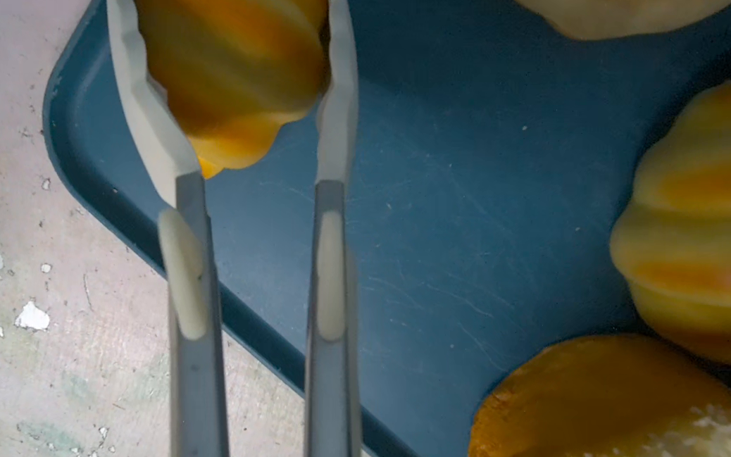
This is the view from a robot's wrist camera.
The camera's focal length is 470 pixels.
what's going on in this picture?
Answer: a pair of tongs with pale tips and grey arms is gripping a ridged yellow-and-orange bread-like item over a blue tray with more bread-like items on it.
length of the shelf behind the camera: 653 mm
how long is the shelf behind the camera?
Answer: the shelf behind the camera is 653 mm long.
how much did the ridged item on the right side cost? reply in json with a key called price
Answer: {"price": "can't tell from the photo"}
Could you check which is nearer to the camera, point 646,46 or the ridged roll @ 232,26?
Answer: Between point 646,46 and the ridged roll @ 232,26, the lens is nearest to the ridged roll @ 232,26.
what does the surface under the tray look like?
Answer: it's a pale, worn surface with chipped and speckled patches.
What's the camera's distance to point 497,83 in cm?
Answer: The z-distance from the camera to point 497,83 is 19.5 cm.
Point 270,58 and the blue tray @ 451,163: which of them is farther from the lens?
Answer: Between the blue tray @ 451,163 and point 270,58, the one that lies farther from the camera is the blue tray @ 451,163.
